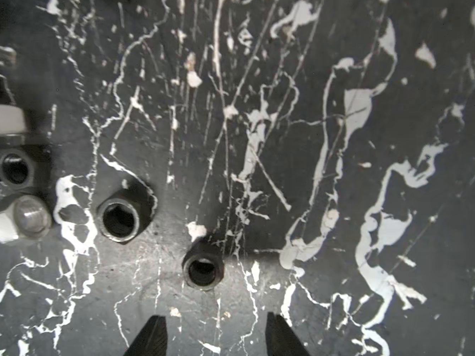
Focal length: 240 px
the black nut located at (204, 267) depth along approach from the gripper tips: 4 centimeters
